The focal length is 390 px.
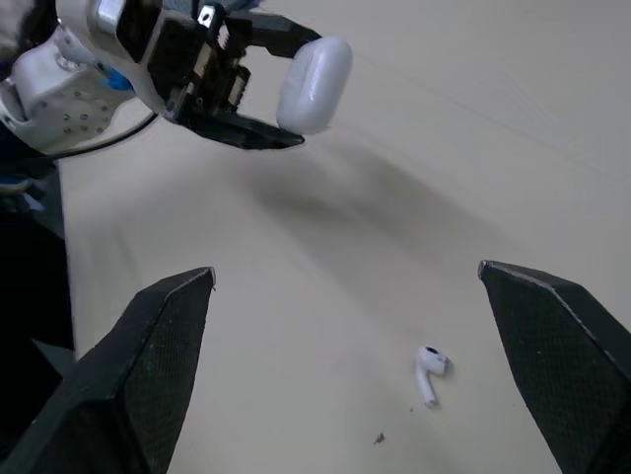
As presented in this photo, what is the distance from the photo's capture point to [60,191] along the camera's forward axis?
0.496 metres

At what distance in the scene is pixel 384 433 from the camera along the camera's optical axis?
199 millimetres

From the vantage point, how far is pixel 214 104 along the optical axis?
0.791ft

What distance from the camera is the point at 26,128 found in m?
0.287

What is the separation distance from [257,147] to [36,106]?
0.177m

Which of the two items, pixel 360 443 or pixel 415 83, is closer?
pixel 360 443

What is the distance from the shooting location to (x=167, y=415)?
71mm

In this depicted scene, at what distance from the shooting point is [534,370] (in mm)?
78

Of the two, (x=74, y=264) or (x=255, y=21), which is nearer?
(x=255, y=21)

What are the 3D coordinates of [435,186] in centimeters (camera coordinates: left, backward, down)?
(-9.2, -29.7, -4.1)

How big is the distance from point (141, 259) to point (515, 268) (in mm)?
328

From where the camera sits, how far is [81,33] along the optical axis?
20.0 cm

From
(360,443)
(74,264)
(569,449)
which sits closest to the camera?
(569,449)

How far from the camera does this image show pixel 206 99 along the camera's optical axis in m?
0.236

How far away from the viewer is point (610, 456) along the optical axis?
60 mm

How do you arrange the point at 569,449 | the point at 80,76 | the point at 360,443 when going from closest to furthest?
the point at 569,449
the point at 360,443
the point at 80,76

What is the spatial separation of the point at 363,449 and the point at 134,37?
0.245 m

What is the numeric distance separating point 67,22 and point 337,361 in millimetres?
238

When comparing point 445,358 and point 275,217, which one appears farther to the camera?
point 275,217

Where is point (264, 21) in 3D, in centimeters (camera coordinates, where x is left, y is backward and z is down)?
(3.1, -22.7, -12.9)

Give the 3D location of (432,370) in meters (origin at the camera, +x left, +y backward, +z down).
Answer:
(-0.064, -0.211, 0.072)

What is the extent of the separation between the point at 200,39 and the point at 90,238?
26.7cm

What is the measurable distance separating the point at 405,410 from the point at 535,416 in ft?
0.442
